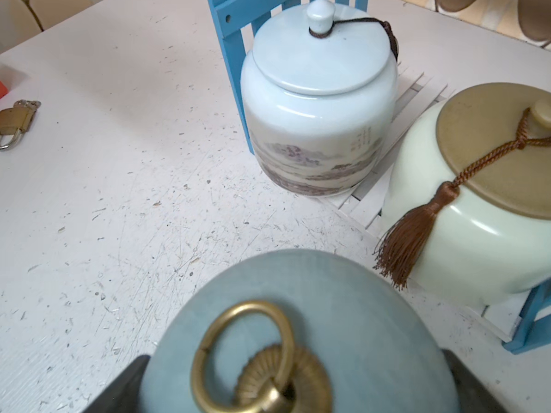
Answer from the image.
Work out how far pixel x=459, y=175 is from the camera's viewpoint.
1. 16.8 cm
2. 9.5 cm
1
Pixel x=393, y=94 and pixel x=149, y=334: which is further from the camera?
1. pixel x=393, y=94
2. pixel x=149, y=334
2
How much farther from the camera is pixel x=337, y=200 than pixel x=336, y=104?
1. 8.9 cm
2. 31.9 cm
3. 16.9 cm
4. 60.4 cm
1
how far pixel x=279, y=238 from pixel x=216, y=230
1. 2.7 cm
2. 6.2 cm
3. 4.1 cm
2
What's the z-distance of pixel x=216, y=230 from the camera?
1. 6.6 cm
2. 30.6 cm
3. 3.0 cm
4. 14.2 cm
2
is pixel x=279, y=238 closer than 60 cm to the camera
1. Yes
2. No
1
